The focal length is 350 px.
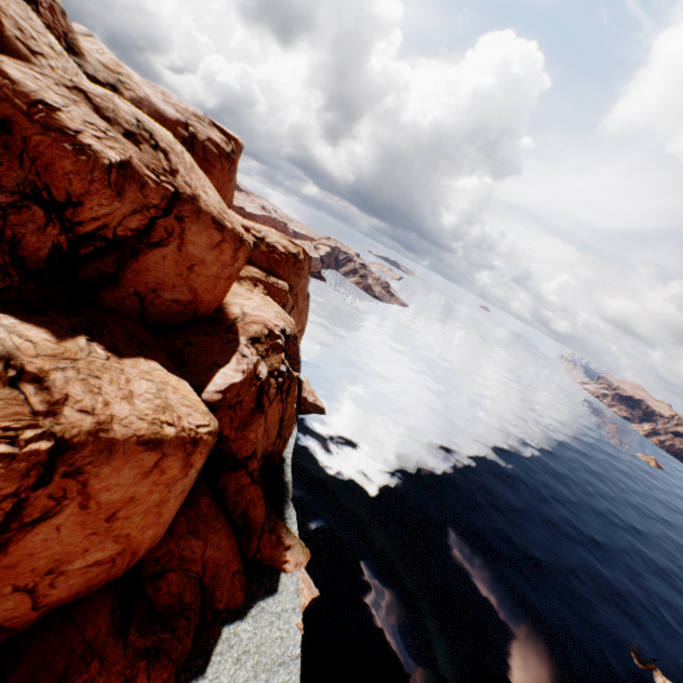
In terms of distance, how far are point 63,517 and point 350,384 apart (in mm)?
51963

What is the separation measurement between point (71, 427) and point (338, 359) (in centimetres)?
5930

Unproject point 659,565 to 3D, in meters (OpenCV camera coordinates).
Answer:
(54.04, 38.11, 59.23)

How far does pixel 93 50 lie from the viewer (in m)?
22.6

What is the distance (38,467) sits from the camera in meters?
12.6

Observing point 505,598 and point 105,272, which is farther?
point 505,598

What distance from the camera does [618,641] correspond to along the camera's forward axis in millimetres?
39531

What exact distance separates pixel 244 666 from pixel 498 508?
4249cm

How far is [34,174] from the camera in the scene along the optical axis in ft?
52.8

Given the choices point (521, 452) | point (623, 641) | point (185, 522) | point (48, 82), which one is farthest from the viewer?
point (521, 452)

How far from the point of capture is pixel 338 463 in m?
43.7

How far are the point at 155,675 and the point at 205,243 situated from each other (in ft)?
82.5

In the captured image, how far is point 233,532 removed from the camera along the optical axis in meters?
26.1

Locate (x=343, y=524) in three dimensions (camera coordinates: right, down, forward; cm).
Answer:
(15, 1888, 3568)

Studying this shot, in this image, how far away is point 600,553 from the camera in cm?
5380

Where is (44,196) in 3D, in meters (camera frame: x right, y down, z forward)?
(-14.23, -6.96, 16.46)

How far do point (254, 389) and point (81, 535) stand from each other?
13.2 metres

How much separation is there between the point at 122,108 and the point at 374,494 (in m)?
42.1

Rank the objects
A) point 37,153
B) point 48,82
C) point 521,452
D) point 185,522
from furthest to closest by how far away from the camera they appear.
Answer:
point 521,452 > point 185,522 > point 48,82 > point 37,153

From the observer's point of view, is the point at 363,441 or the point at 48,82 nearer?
the point at 48,82

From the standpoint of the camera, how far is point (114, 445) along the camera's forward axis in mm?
15048

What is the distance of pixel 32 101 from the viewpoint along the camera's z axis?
15872 millimetres

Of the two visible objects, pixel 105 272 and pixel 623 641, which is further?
pixel 623 641
